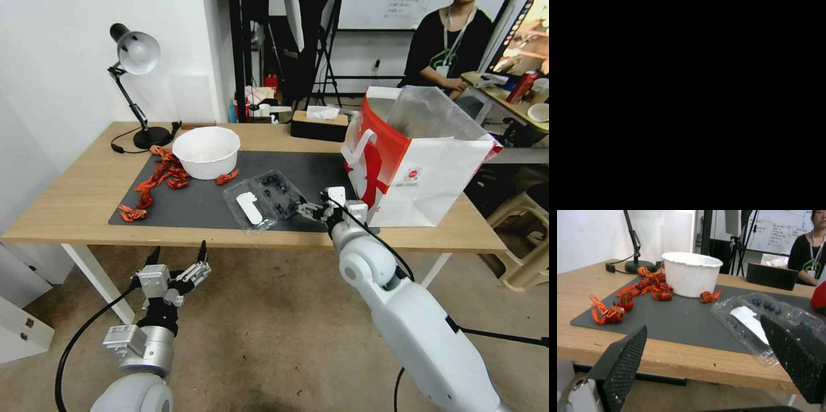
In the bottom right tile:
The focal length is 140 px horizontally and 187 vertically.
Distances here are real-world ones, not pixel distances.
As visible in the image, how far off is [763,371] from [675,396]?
100.9 centimetres

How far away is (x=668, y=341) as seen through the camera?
0.926 ft

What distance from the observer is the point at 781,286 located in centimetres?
70.0

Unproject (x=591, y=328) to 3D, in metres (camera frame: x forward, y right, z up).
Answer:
(0.289, -0.211, -0.026)

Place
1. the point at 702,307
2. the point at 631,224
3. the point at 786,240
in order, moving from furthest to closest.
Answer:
the point at 786,240, the point at 631,224, the point at 702,307

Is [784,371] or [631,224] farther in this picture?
[631,224]

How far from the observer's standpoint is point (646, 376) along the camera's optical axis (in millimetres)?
1190

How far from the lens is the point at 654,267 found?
70.6 centimetres

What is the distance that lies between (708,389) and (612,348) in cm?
123.8

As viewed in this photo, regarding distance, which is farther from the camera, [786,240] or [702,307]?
[786,240]

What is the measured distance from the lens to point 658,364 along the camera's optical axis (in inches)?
9.41

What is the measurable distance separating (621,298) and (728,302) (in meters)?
0.303

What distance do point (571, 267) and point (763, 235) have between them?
260.8 centimetres

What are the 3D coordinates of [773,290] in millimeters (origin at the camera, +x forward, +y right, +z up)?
(672, 406, 83)

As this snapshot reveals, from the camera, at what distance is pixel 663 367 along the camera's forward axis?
24.0 cm

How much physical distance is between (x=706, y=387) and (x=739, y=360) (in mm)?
1043

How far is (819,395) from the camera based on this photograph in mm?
68

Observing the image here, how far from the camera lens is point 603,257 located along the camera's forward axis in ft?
2.759

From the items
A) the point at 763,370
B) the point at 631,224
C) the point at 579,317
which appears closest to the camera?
the point at 763,370

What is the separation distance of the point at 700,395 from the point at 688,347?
0.995 m

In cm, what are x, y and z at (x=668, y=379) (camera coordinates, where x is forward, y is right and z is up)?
(118.8, -19.6, -43.4)

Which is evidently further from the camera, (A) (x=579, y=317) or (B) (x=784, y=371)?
(A) (x=579, y=317)

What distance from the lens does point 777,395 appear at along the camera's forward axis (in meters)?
1.211
